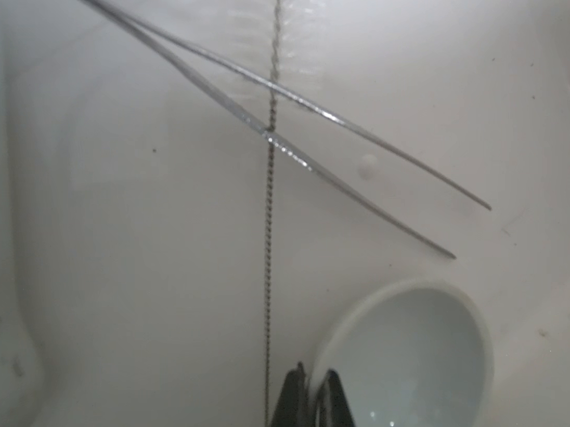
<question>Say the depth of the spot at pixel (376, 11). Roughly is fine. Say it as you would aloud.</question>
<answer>Ten centimetres</answer>
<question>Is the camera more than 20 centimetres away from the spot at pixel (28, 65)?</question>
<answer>Nope</answer>
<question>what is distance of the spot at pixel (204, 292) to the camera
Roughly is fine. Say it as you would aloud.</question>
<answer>Ten centimetres</answer>
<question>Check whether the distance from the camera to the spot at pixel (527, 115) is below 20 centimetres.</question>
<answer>Yep</answer>
